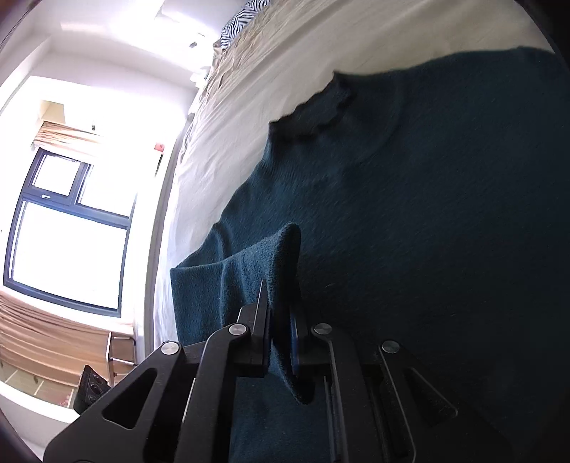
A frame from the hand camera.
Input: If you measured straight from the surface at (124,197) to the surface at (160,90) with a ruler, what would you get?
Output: Approximately 136 centimeters.
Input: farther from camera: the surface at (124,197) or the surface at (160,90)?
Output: The surface at (124,197) is further away.
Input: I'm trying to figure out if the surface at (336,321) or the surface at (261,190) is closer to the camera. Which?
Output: The surface at (336,321), I think.
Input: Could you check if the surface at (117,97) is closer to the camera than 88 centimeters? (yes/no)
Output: no
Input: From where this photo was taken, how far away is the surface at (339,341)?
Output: Maybe 7 centimeters.
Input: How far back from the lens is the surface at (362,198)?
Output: The camera is 13 centimeters from the surface at (362,198).
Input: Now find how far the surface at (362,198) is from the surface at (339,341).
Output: Around 9 centimeters, point to point.
